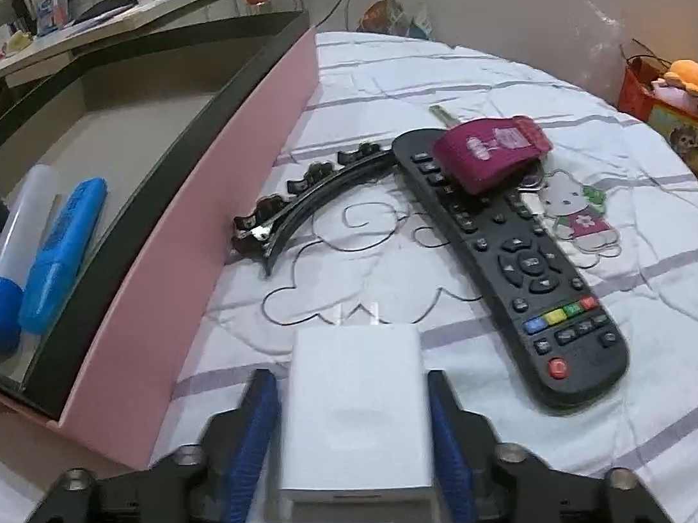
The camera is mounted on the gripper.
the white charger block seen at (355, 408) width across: 1.5 in
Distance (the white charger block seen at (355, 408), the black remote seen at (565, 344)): 2.9 in
